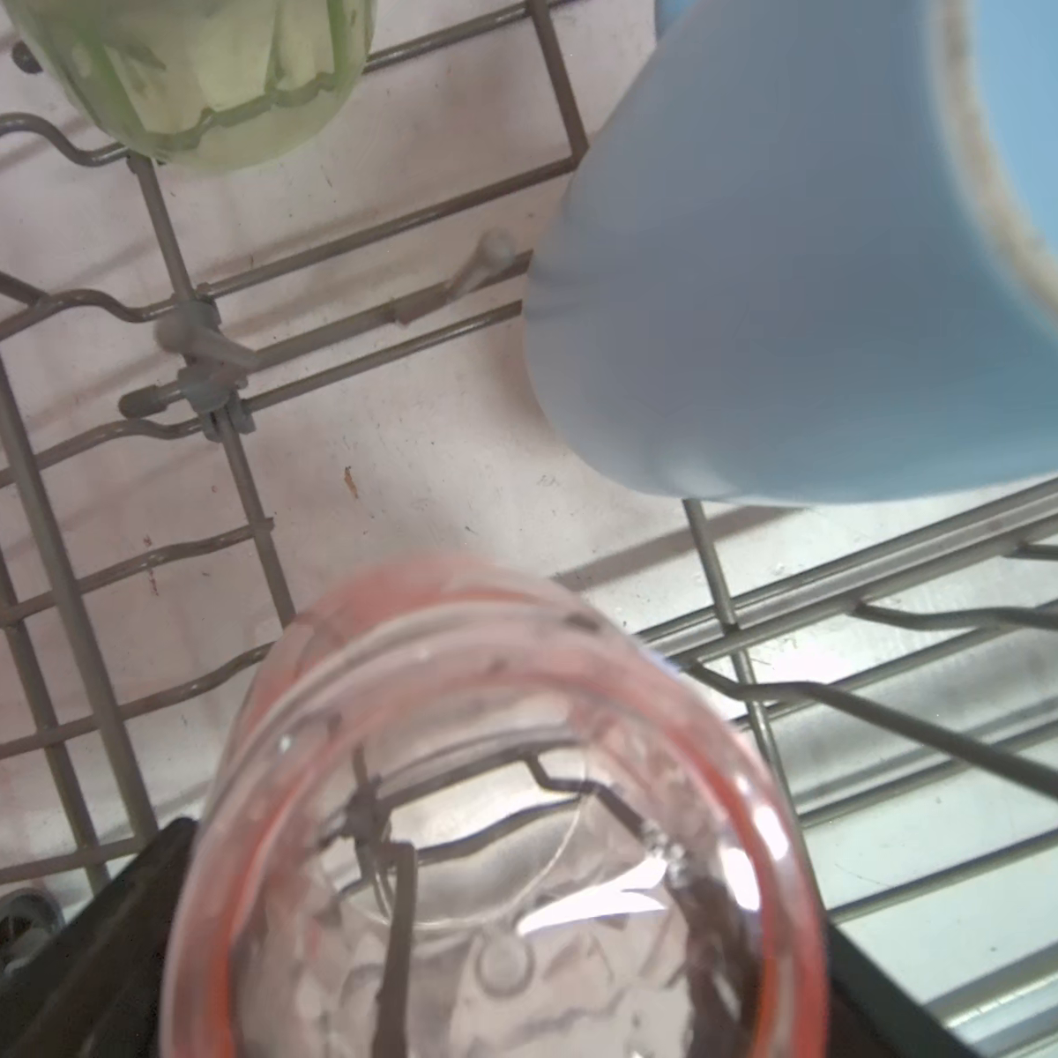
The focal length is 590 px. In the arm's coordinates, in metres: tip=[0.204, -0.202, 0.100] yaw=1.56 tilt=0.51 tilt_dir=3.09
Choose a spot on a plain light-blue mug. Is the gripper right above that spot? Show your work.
Plain light-blue mug: at (912, 251)
Spot straight below the gripper: (433, 707)
Offset right in the picture ≈ 0.041 m
Offset up in the picture ≈ 0.070 m
Picture right, in the arm's axes = (cos(yaw), sin(yaw)) = (cos(1.56), sin(1.56)) = (0.011, 1.000)
Picture up, in the arm's axes = (-sin(yaw), cos(yaw)) = (-1.000, 0.011)
Move = offset right × picture right + offset up × picture up = 0.041 × (0.011, 1.000) + 0.070 × (-1.000, 0.011) = (-0.070, 0.042) m
New position = tip + move = (0.204, -0.202) + (-0.070, 0.042) = (0.134, -0.160) m
Length of the move = √((-0.070)² + 0.042²) = 0.082 m
Lined up (within 0.02 m)? 0.082 ≥ 0.02, so no
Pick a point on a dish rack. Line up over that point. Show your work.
Dish rack: at (1024, 1008)
Spot straight below the gripper: (433, 707)
Offset right in the picture ≈ 0.189 m
Offset up in the picture ≈ -0.093 m
Picture right, in the arm's axes = (cos(yaw), sin(yaw)) = (cos(1.56), sin(1.56)) = (0.011, 1.000)
Picture up, in the arm's axes = (-sin(yaw), cos(yaw)) = (-1.000, 0.011)
Move = offset right × picture right + offset up × picture up = 0.189 × (0.011, 1.000) + (-0.093) × (-1.000, 0.011) = (0.095, 0.188) m
New position = tip + move = (0.204, -0.202) + (0.095, 0.188) = (0.299, -0.014) m
Length of the move = √(0.095² + 0.188²) = 0.211 m
Lined up to begin with (within 0.02 m)? 0.211 ≥ 0.02, so no
